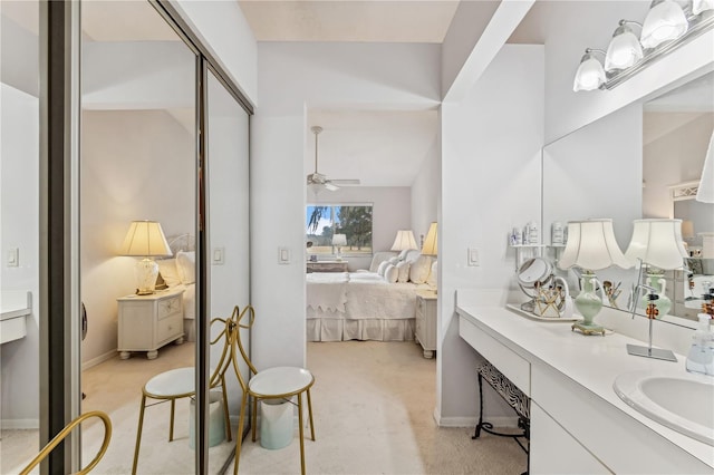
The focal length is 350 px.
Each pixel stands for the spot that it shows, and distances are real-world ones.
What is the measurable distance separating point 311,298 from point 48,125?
11.5 ft

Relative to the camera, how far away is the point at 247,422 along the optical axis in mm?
2209

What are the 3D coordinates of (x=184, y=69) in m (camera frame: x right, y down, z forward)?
(-0.70, -0.69, 1.44)

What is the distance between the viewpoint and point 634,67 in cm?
156

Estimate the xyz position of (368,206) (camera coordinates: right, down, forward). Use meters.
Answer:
(0.25, -0.66, 7.61)

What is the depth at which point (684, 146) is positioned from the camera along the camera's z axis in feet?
4.49

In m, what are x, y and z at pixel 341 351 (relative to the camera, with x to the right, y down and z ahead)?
(-0.16, 1.24, 3.81)

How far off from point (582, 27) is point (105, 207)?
248cm

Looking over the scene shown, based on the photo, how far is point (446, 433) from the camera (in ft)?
7.40

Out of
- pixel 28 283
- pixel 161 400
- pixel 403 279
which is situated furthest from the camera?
pixel 403 279

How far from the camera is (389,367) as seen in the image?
3371mm

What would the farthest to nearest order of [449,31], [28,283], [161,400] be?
[449,31] > [161,400] > [28,283]

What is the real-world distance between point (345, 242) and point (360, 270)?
73cm

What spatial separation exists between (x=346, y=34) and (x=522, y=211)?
1.73 meters

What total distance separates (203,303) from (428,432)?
5.40 ft

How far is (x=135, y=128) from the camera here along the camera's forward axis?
1.09 metres

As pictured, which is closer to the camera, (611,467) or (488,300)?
(611,467)

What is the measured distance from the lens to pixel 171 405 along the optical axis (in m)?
1.34

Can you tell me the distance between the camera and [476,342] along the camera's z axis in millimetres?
2037

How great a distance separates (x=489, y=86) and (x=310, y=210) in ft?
18.5

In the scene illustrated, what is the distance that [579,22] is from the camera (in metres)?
2.01

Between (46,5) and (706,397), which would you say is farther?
(706,397)
